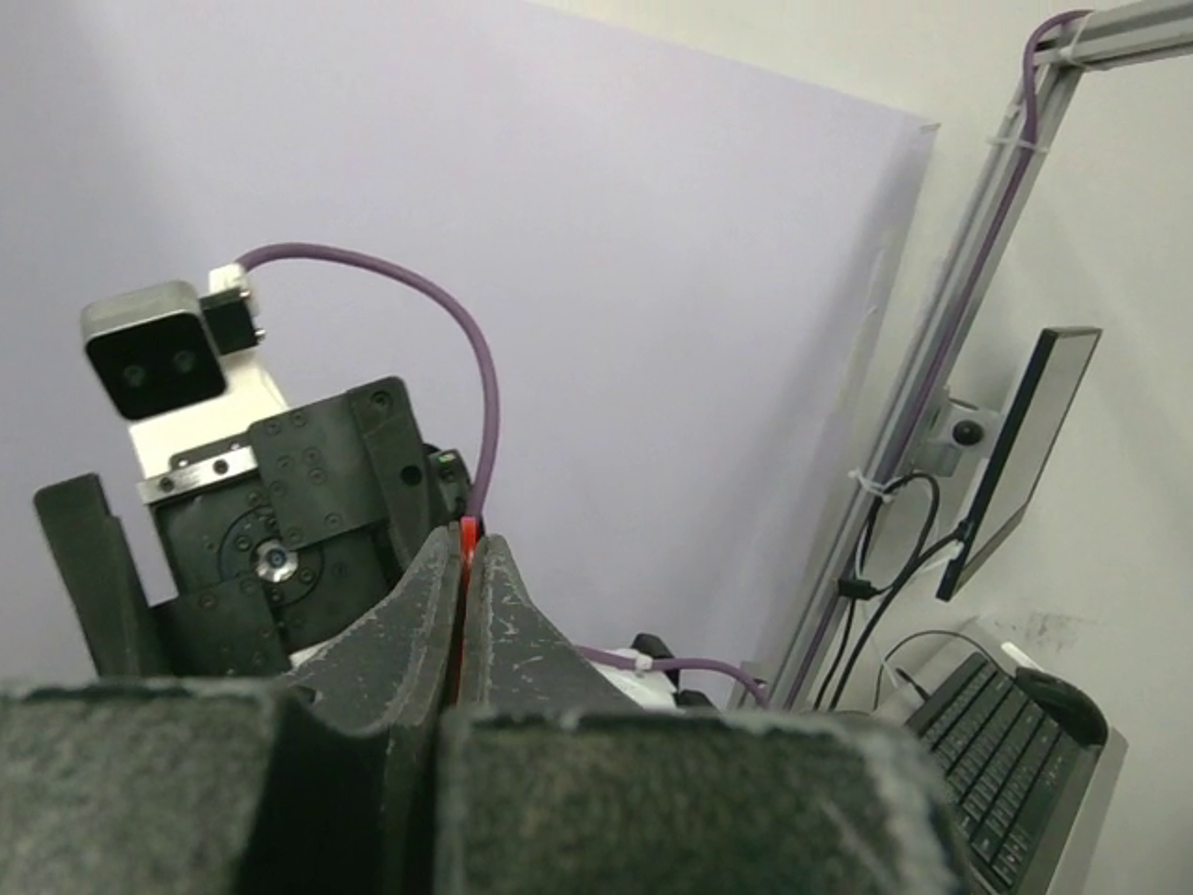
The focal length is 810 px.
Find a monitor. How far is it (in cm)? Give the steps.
Position in the image: (1065, 345)
Opposite edges: (967, 578), (1072, 329)
Size in pixels = sqrt((1072 - 967)**2 + (578 - 329)**2) = 270 px
Actual size ~ 20.0 cm
Distance = focal length * actual size / size in pixels = 810 * 20.0 / 270 = 60.0 cm
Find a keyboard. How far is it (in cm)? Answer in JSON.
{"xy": [1016, 765], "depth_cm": 72.3}
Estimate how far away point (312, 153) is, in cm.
70.0
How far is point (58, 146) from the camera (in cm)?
68.2
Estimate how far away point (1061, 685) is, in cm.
86.3
